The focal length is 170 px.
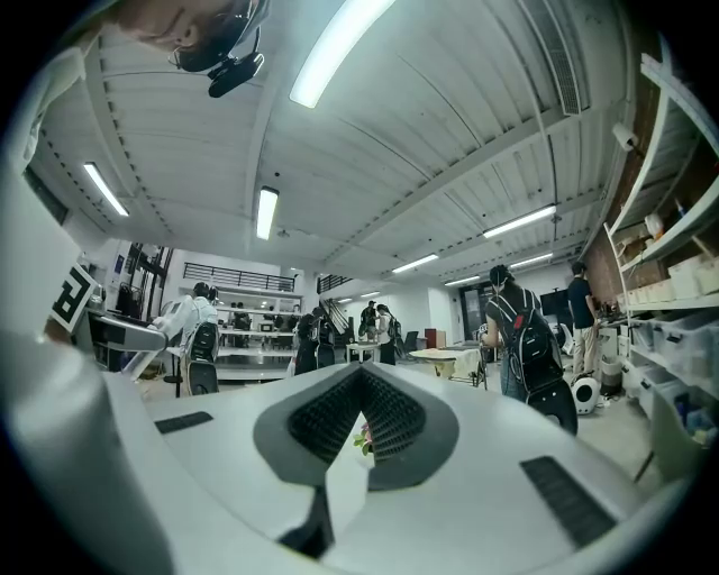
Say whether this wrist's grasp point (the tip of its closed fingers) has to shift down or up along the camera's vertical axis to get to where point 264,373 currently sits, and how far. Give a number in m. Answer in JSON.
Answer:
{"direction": "down", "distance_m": 1.792}

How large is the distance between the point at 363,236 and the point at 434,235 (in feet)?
4.847

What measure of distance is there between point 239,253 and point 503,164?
5.254m

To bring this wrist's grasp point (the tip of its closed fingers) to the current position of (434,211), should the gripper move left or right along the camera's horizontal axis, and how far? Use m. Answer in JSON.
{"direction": "right", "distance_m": 1.193}

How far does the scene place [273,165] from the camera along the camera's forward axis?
163.4 centimetres

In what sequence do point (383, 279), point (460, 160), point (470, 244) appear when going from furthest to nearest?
point (383, 279) > point (470, 244) > point (460, 160)

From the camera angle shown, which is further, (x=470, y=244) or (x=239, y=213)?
(x=470, y=244)

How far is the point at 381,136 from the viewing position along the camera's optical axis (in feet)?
4.544

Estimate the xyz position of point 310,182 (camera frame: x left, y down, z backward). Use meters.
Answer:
(0.669, -1.285, -1.969)

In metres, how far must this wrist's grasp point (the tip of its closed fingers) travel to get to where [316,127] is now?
1.963

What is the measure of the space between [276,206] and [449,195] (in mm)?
2614

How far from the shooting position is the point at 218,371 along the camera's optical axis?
8.162 feet

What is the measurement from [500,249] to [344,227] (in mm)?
3992

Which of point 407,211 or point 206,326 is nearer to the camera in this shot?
point 206,326

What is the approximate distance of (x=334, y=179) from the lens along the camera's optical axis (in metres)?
1.947

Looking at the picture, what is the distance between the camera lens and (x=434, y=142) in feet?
4.581

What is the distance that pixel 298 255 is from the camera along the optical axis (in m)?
4.269

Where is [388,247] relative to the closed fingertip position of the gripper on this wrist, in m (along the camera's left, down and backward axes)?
(-0.608, -0.843, -3.763)

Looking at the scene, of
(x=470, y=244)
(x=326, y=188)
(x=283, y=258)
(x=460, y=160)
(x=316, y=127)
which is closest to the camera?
(x=316, y=127)

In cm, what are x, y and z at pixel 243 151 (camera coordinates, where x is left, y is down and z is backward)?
(130.3, -143.2, -135.3)

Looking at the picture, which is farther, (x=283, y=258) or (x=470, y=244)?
(x=283, y=258)

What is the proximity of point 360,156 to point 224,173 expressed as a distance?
1.726 metres

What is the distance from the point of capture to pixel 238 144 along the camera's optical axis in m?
1.260

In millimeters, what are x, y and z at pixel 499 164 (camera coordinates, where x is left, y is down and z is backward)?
(-1685, -1441, -1492)

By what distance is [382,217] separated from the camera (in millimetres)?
2667

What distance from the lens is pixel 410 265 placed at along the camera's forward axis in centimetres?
377.5

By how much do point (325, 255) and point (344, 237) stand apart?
1096mm
